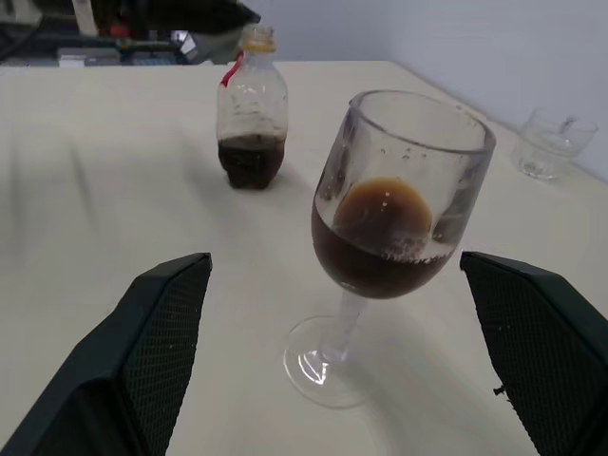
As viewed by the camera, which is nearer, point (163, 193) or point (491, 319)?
point (491, 319)

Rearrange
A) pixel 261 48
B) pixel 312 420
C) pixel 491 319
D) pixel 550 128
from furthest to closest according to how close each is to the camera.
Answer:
pixel 550 128
pixel 261 48
pixel 312 420
pixel 491 319

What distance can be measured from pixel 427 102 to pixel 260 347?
0.193m

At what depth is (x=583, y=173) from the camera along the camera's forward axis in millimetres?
584

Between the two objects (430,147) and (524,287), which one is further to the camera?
(430,147)

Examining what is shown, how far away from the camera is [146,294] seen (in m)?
0.071

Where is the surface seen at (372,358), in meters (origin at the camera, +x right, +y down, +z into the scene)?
(0.054, 0.097, 0.275)

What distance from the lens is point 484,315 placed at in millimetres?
93

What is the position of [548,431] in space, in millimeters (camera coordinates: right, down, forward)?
(47, 38, 69)

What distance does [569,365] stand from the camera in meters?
0.064

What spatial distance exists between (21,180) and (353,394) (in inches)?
14.22

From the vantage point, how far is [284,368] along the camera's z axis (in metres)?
0.258

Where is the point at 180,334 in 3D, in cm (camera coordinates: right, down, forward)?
(-2.5, 2.3, 7.9)

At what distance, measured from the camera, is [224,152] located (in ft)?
1.259

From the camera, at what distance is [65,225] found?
0.327 metres

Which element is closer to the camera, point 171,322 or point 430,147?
point 171,322

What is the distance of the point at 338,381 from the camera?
0.846 ft

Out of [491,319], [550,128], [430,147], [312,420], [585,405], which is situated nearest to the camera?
[585,405]

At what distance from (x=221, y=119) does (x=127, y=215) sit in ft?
0.423

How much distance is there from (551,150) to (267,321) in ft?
1.510

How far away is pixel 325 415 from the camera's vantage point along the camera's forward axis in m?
0.238

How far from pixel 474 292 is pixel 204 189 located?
1.107 ft

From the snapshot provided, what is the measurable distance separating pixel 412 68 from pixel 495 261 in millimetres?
834
